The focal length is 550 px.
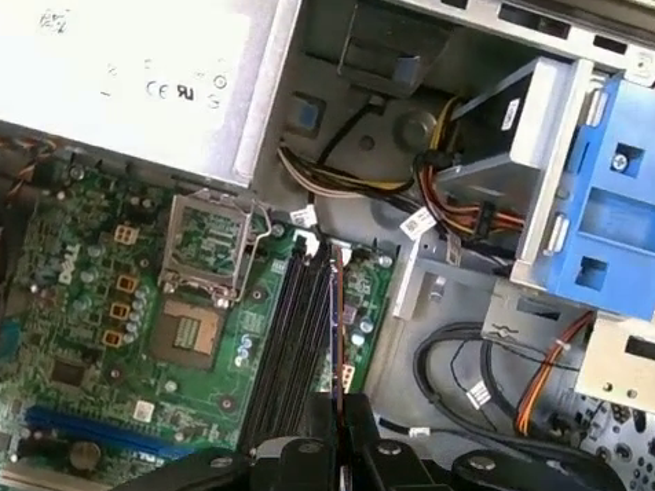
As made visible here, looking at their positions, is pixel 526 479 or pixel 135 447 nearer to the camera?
pixel 526 479

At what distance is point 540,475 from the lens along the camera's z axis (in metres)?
0.10

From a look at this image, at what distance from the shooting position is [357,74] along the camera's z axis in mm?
208

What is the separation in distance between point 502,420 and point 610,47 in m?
0.26

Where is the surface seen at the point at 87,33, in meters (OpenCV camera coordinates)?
(-0.089, -0.079, 0.198)

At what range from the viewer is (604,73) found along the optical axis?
209 millimetres

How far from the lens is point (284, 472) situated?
0.10 metres

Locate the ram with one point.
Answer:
(336,325)

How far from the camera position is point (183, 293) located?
0.34m

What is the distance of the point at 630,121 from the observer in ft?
0.67

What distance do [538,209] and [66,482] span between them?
1.067 ft

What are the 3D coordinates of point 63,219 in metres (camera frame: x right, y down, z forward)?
(-0.166, -0.017, 0.334)

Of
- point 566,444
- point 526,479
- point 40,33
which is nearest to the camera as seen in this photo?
point 526,479

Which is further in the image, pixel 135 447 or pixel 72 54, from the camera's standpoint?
pixel 135 447

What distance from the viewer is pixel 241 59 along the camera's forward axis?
0.20 metres

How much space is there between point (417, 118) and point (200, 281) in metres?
0.18

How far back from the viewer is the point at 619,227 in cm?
21.1

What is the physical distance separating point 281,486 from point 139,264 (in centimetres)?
27.3
